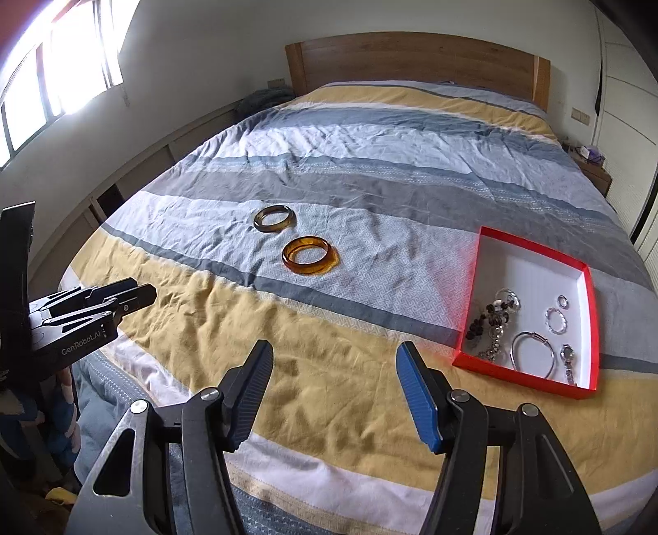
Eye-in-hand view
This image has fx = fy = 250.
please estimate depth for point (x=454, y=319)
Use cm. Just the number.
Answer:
28.4
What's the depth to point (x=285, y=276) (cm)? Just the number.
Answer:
35.8
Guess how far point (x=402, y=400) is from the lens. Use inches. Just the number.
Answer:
9.1
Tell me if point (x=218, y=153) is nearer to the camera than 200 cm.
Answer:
Yes
